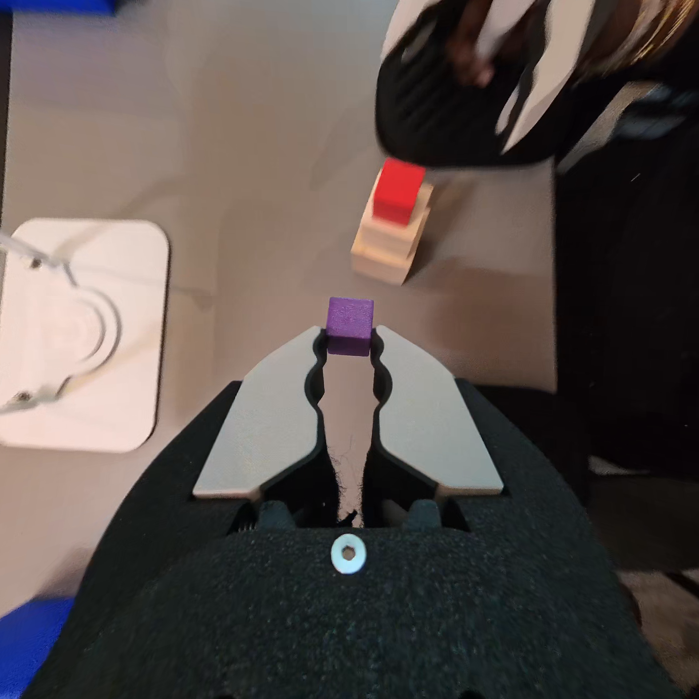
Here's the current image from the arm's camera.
The Euclidean distance from pixel (445, 448) to the small purple cube at pixel (350, 321) measures 0.070m.
The Euclidean distance from pixel (309, 533) to pixel (295, 133) measures 0.357m.
The Euclidean distance from pixel (220, 34) to pixel (660, 526) measures 0.686m.
The Euclidean distance from pixel (560, 345) to pixel (296, 354) measures 0.318m.
Seen from the camera, the small purple cube at pixel (350, 321) lies at a depth of 0.128m.
Of the pair pixel (296, 354) and pixel (660, 526), the one farther out is pixel (660, 526).
Pixel (560, 345) is more remote from the camera than pixel (445, 448) by 0.240m.
The range from the camera to pixel (295, 133) is 0.299m.
